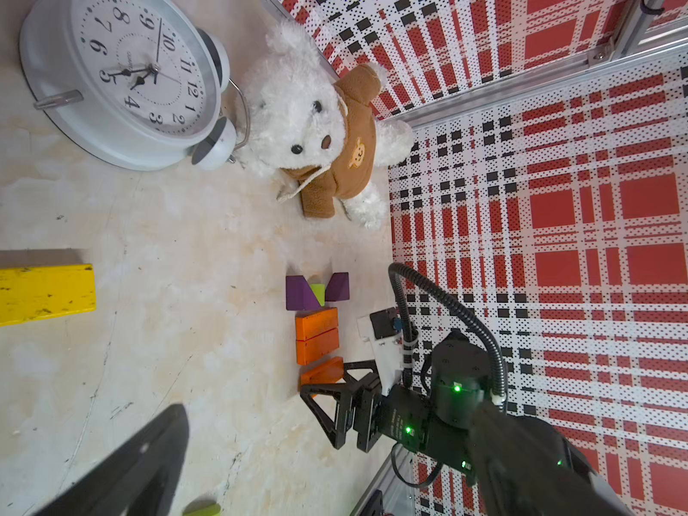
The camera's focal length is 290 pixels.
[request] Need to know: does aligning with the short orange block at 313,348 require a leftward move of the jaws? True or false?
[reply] true
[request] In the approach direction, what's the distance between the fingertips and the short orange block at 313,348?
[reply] I'd say 23.5 cm.
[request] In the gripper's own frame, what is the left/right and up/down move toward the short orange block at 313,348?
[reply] It's 1.8 cm to the left and 19.5 cm down.
